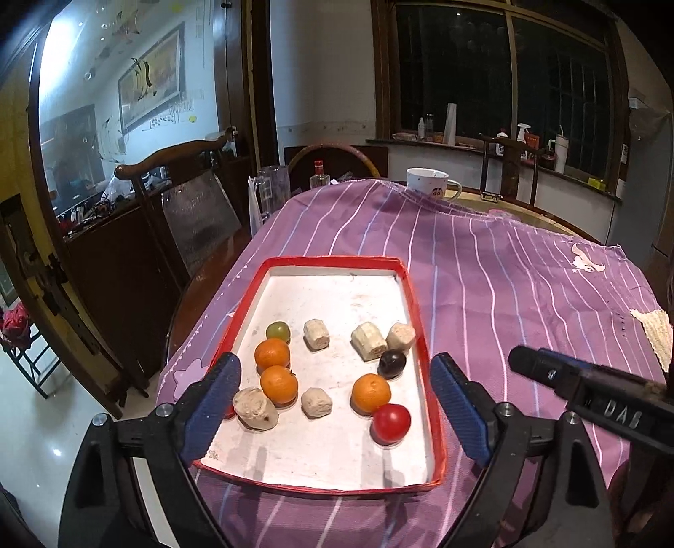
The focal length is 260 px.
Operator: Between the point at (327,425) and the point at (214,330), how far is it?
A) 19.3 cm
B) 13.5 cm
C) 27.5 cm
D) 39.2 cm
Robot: A)
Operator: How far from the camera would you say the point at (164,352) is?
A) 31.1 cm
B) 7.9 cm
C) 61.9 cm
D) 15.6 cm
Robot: A)
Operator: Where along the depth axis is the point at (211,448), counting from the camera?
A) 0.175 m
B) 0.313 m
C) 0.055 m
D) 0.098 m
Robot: A)
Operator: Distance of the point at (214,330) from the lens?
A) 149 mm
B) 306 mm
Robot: B)
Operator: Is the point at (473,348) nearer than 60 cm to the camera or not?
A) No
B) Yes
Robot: B)
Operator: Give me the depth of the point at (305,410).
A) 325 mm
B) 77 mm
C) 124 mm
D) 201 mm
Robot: D)
